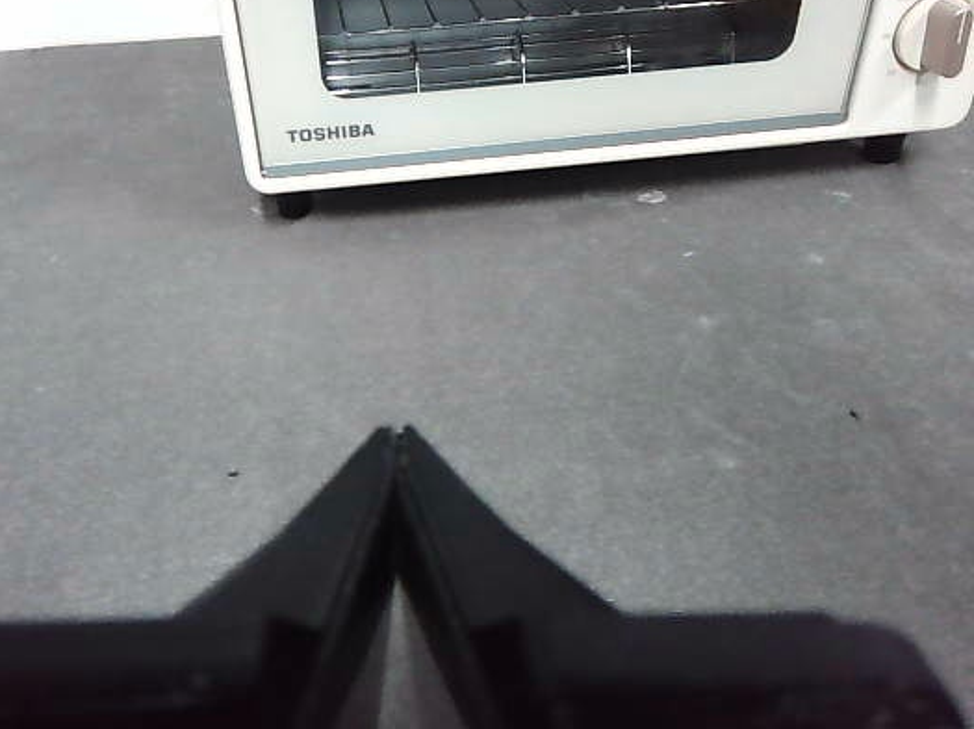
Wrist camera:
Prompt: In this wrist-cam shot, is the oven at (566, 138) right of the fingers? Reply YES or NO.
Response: YES

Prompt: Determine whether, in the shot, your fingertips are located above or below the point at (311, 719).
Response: In the shot, the fingertips are above the point at (311, 719).

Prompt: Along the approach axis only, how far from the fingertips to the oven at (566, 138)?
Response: 12.3 inches along the approach axis.

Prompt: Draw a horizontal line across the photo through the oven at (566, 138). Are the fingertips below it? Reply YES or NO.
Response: YES.

